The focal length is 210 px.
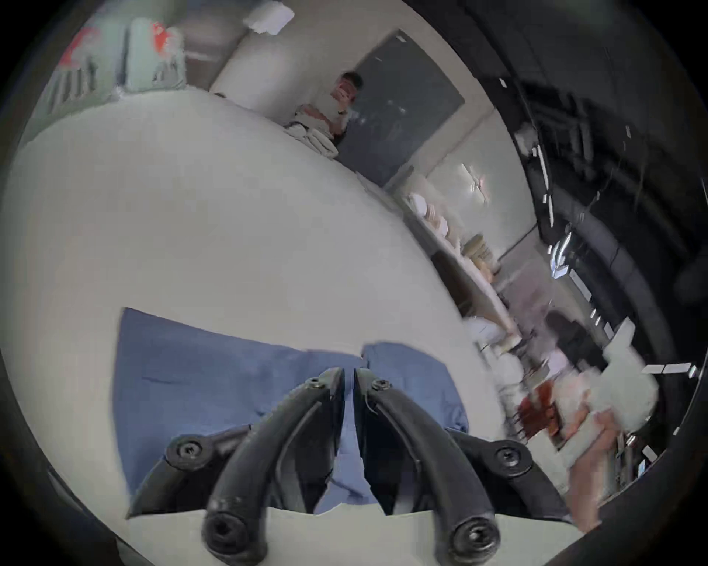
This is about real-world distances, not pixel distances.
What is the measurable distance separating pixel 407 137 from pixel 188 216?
3123mm

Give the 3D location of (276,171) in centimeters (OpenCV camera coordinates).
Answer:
(-19.9, -28.5, 46.2)

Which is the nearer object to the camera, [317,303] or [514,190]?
[317,303]

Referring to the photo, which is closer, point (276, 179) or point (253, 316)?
point (253, 316)

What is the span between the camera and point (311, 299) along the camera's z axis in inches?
10.82

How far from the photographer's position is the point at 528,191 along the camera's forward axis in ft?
10.90

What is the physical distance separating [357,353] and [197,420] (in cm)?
20.2

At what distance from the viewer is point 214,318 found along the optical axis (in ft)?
0.54

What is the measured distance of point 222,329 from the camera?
165 mm

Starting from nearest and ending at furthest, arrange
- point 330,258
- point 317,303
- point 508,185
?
point 317,303 → point 330,258 → point 508,185

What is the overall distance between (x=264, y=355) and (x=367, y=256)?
35.1 cm

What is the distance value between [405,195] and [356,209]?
254.9cm

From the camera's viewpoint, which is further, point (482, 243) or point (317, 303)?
point (482, 243)

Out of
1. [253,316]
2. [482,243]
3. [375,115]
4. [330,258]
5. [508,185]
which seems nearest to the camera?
[253,316]

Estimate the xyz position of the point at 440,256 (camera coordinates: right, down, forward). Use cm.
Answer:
(84.7, -26.1, 196.3)

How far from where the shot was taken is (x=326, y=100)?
1.23m

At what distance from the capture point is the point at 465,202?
3.40 metres

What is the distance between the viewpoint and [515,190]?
3.29 meters

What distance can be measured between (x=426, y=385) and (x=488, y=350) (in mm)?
3687

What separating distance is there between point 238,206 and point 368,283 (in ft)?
0.90

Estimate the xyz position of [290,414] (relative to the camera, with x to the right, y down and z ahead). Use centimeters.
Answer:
(-2.4, 4.9, 6.6)

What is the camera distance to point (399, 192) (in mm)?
2846

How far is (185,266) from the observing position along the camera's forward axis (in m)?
0.17
